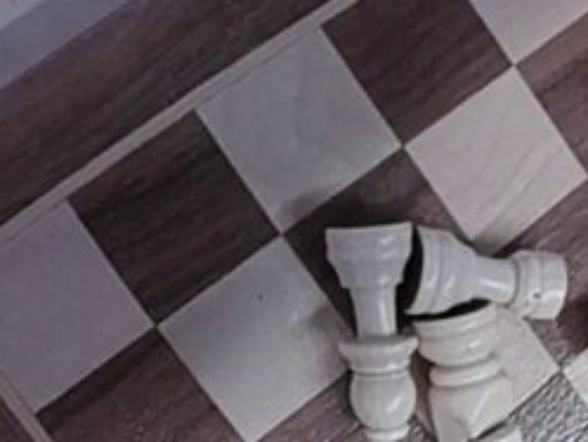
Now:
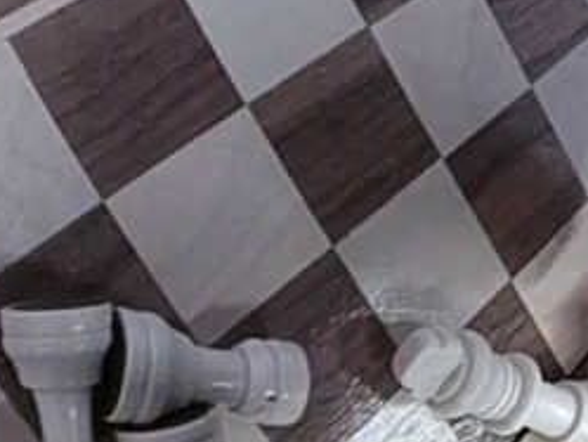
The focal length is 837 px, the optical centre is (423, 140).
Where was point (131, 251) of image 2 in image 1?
[425, 184]
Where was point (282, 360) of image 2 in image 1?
[546, 267]
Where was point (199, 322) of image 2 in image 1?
[481, 237]
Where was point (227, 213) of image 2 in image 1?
[502, 152]
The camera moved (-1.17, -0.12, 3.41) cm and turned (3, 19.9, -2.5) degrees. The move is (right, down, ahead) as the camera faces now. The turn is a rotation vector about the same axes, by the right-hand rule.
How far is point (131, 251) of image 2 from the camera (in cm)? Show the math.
In image 1: (425, 184)
Lens distortion: too large to triangulate
Estimated depth ≈ 12.6 cm
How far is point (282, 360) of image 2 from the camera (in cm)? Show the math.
In image 1: (546, 267)
Lens distortion: too large to triangulate
Estimated depth ≈ 12.6 cm
